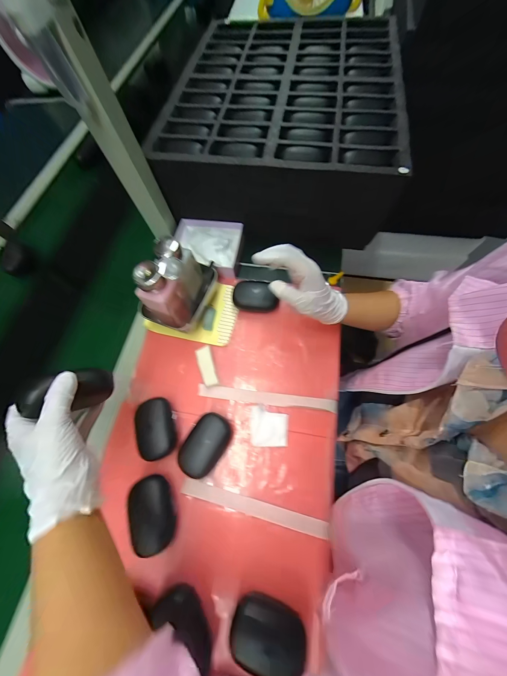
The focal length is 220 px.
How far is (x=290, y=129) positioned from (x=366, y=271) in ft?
2.411

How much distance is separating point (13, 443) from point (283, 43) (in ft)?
2.638

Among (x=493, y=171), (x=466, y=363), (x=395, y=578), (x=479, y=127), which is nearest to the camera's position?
(x=395, y=578)

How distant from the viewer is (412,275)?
0.969 metres

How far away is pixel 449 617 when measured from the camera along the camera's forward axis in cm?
10.0

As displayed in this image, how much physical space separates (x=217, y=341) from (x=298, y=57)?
0.581 metres

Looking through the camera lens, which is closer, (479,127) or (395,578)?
(395,578)

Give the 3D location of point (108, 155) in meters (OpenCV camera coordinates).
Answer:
(-0.206, -0.260, 0.320)

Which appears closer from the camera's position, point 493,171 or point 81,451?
point 81,451

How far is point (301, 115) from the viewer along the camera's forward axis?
1.261 feet

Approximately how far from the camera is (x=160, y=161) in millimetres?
360

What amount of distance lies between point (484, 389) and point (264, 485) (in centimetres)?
28.0

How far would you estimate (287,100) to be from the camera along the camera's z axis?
406 millimetres

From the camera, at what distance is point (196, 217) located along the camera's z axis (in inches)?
18.13

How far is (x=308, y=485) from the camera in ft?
1.042

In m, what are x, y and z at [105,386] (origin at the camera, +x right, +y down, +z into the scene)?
(-0.185, 0.061, 0.281)

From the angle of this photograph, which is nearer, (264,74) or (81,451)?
(81,451)

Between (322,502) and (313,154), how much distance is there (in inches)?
20.35

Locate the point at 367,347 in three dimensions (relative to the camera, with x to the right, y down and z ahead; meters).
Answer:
(0.280, 0.024, 0.553)

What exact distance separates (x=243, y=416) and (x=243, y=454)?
0.053 meters

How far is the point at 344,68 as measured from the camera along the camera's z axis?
0.428 metres

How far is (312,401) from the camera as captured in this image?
0.359m

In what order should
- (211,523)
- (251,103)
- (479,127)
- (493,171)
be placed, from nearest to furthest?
(211,523) → (251,103) → (479,127) → (493,171)
